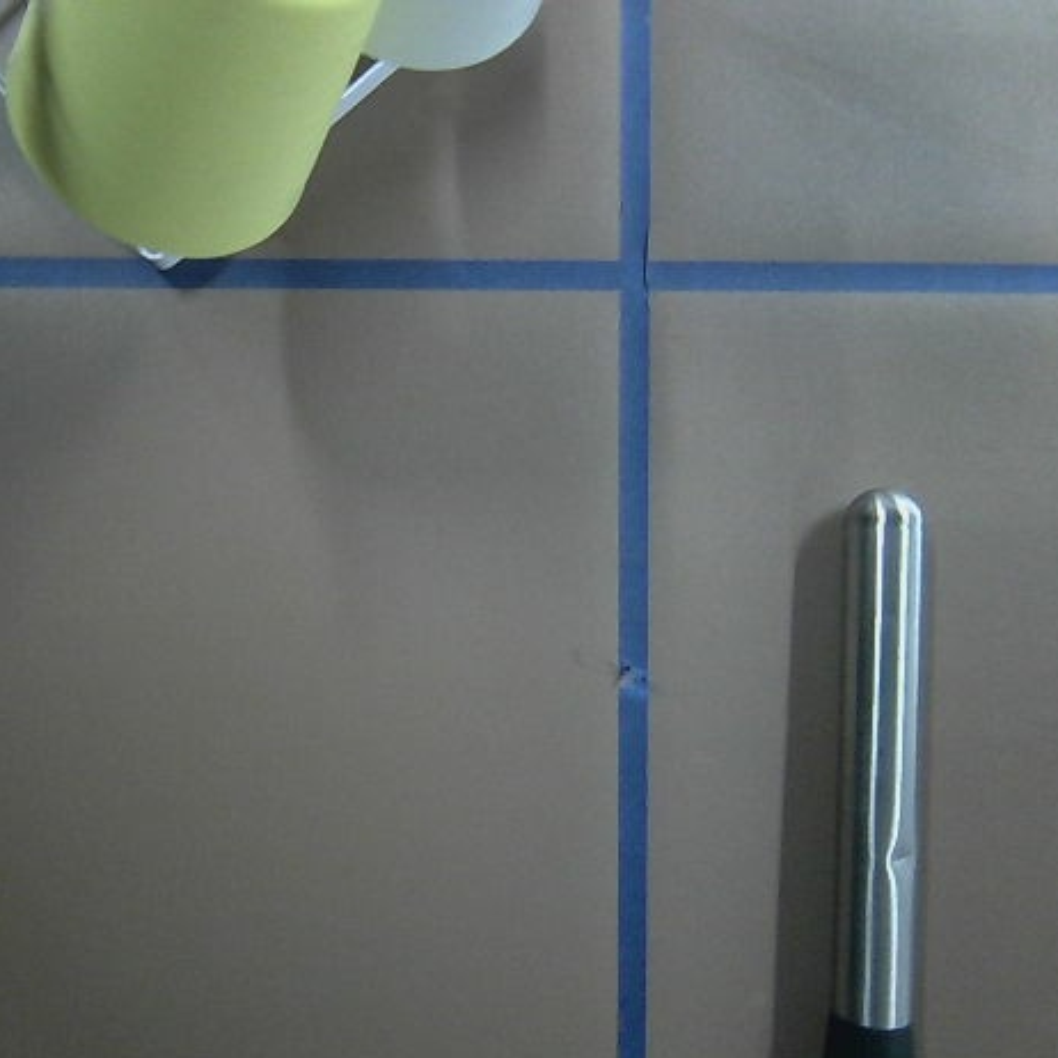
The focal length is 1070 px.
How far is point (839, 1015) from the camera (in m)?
0.353
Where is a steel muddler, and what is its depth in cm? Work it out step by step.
Pixel: (875, 777)
Opposite edges: (838, 794), (921, 795)
Size in pixels = √((921 − 838)² + (795 − 794)²) = 83 px
True size ≈ 2.8 cm
Depth = focal length × true size / size in pixels = 1070 × 2.8 / 83 = 36.1 cm
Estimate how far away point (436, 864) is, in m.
0.357
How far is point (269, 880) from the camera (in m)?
0.355
